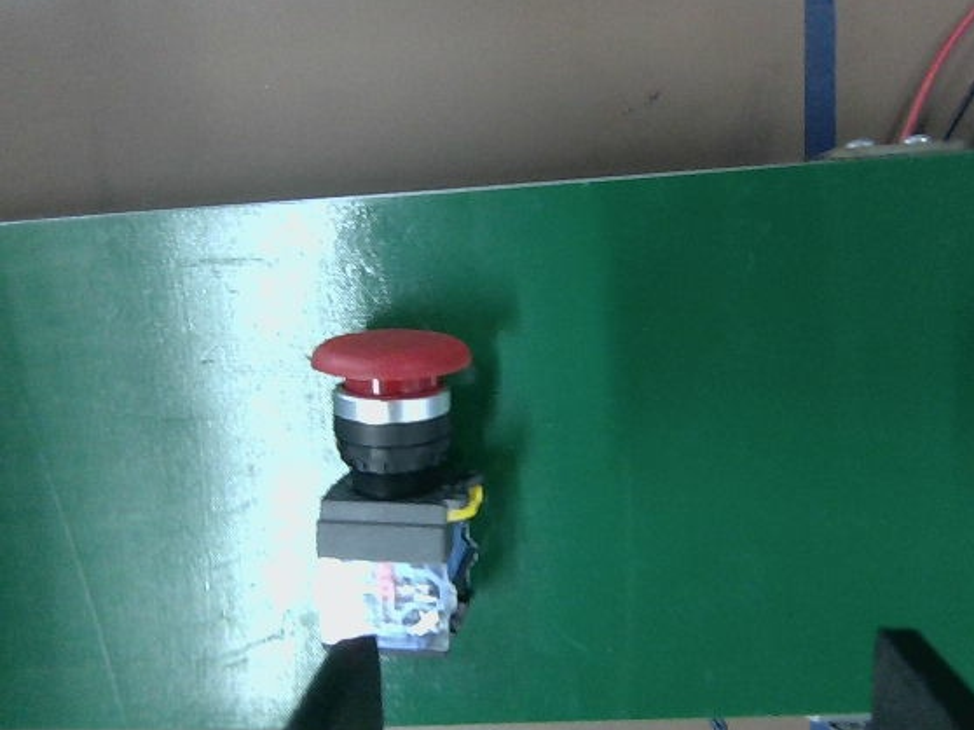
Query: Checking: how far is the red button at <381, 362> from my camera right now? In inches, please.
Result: Close to 7.7 inches.
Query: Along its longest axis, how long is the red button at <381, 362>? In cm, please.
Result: Around 3.9 centimetres, longest side.
